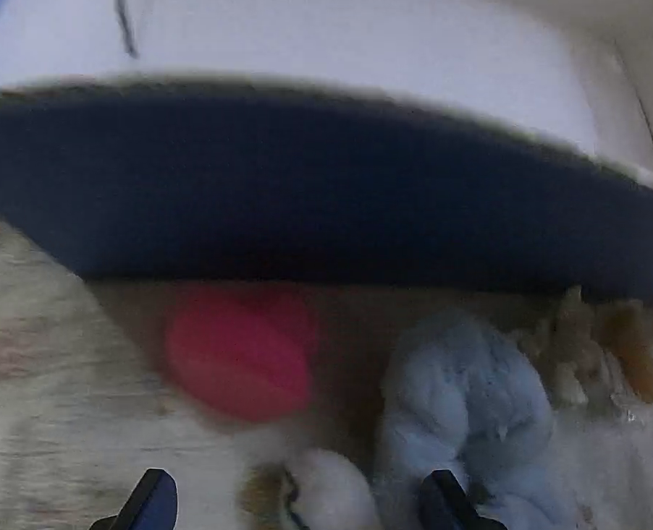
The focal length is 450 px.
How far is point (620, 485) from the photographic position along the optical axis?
0.159 m

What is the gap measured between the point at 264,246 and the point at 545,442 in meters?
0.101

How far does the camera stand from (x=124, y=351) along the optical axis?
140 millimetres

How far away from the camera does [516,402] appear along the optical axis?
0.372 ft

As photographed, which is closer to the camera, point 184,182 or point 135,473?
point 184,182

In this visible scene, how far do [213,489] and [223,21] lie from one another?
208mm

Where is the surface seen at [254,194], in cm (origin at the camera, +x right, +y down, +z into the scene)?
(-1.3, -1.3, 8.1)

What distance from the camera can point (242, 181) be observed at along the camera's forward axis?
76 mm

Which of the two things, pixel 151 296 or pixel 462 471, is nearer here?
pixel 462 471

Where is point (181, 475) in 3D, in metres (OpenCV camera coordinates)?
(-0.047, 0.067, 0.127)

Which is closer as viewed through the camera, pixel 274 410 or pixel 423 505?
pixel 423 505

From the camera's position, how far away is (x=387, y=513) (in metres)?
0.108

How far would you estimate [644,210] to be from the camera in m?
0.072

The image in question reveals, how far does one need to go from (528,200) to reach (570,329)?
0.341 feet

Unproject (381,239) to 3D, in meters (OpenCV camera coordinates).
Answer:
(0.013, -0.006, 0.109)

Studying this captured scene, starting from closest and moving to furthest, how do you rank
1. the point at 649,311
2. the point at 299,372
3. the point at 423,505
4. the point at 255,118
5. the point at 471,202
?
the point at 255,118, the point at 471,202, the point at 423,505, the point at 299,372, the point at 649,311

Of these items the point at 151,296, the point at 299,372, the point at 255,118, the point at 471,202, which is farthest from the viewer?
the point at 151,296

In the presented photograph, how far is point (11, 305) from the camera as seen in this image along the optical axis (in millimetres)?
136

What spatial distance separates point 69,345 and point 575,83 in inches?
12.10

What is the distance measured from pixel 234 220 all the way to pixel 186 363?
0.051 metres

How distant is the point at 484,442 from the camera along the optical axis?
11.5cm

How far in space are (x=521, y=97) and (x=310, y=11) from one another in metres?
0.120

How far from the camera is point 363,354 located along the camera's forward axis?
6.25 inches
